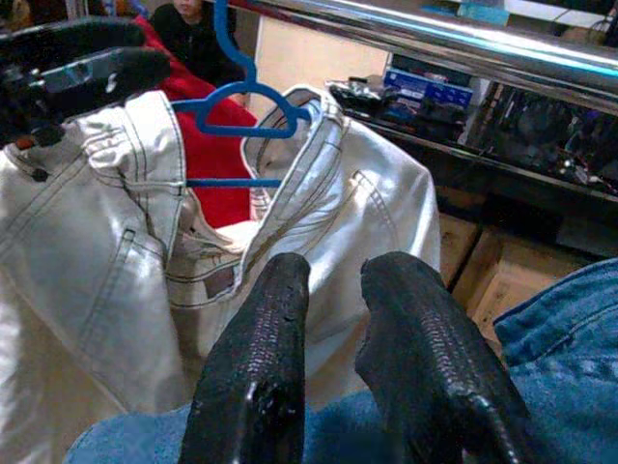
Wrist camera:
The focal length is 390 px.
Input: depth of the surface at (300, 233)
In cm, please. Round it. Number only.
Output: 31
Input: Range to the surface at (26, 267)? In cm, please. Round it. Number only.
Output: 28
Input: For this image, determine the depth of the surface at (110, 247). In cm, please. Round it. Number only.
Output: 29
Input: Please estimate how far the surface at (459, 388) lies from the surface at (467, 90). In cm, please. Round it. Number only.
Output: 120
Input: Would you say the surface at (459, 388) is behind the surface at (346, 17), depth-wise, from the camera's view?
Output: No.
Input: dist the surface at (300, 233) to the surface at (69, 266)? In cm, please. Round it. Number only.
Output: 17
